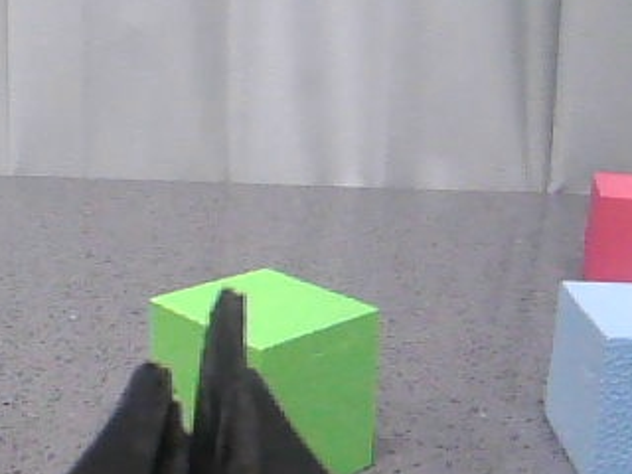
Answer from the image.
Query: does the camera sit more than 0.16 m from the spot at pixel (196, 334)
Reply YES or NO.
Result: YES
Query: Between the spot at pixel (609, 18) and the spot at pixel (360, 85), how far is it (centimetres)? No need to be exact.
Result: roughly 19 cm
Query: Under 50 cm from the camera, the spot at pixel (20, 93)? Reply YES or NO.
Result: NO
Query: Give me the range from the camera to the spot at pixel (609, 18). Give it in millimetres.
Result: roughly 769 mm
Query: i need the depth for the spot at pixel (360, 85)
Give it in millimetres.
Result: roughly 790 mm
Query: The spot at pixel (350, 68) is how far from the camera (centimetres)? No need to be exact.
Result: roughly 79 cm
